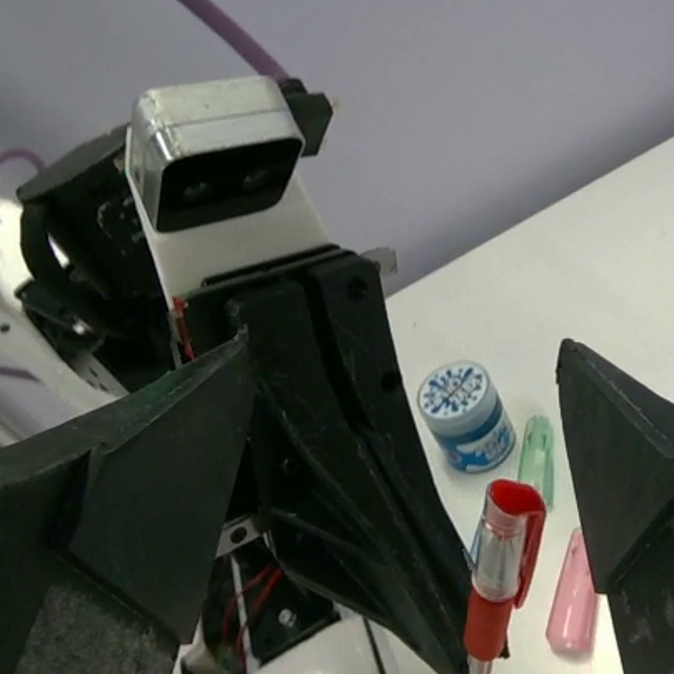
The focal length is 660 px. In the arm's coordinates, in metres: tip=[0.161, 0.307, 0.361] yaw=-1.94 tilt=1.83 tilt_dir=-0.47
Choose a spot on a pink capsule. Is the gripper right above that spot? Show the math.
Pink capsule: at (569, 591)
Where the gripper would land: below the image
Offset right in the image ≈ -0.024 m
Offset up in the image ≈ 0.127 m
Image right, in the arm's axes = (cos(yaw), sin(yaw)) = (cos(-1.94), sin(-1.94)) = (-0.361, -0.933)
Image up, in the arm's axes = (-sin(yaw), cos(yaw)) = (0.933, -0.361)
Move = offset right × image right + offset up × image up = -0.024 × (-0.361, -0.933) + 0.127 × (0.933, -0.361) = (0.127, -0.023) m
New position = tip + move = (0.161, 0.307) + (0.127, -0.023) = (0.288, 0.284) m
Length of the move = √(0.127² + (-0.023)²) = 0.129 m
Lined up (within 0.02 m)? 0.129 ≥ 0.02, so no
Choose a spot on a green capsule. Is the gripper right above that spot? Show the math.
Green capsule: at (536, 457)
Where the gripper would land: below the image
Offset right in the image ≈ -0.031 m
Offset up in the image ≈ 0.239 m
Image right, in the arm's axes = (cos(yaw), sin(yaw)) = (cos(-1.94), sin(-1.94)) = (-0.361, -0.933)
Image up, in the arm's axes = (-sin(yaw), cos(yaw)) = (0.933, -0.361)
Move = offset right × image right + offset up × image up = -0.031 × (-0.361, -0.933) + 0.239 × (0.933, -0.361) = (0.234, -0.057) m
New position = tip + move = (0.161, 0.307) + (0.234, -0.057) = (0.395, 0.250) m
Length of the move = √(0.234² + (-0.057)²) = 0.241 m
Lined up (within 0.02 m)? 0.241 ≥ 0.02, so no
